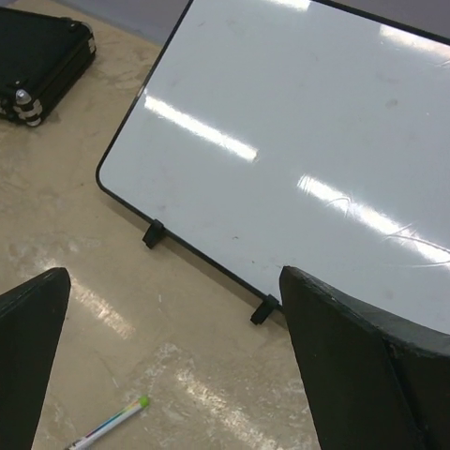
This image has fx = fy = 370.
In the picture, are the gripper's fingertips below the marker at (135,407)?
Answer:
No.
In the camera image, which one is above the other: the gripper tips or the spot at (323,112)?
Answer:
The spot at (323,112) appears above the gripper tips in the camera image.
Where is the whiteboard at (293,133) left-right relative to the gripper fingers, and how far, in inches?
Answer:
4.8 inches right.
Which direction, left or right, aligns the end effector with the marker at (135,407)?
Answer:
Pretty sure it's left.
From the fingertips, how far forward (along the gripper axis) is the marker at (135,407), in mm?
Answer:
Looks like 14 millimetres.
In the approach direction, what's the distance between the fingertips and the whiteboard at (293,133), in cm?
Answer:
24.0 centimetres.
